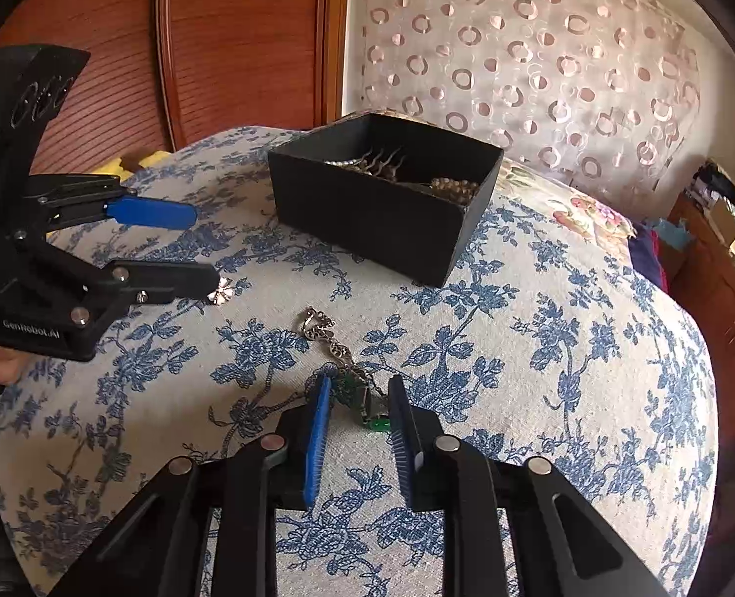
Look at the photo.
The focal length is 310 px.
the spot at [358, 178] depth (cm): 15
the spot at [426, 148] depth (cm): 24
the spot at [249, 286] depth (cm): 17
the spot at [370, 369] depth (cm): 14
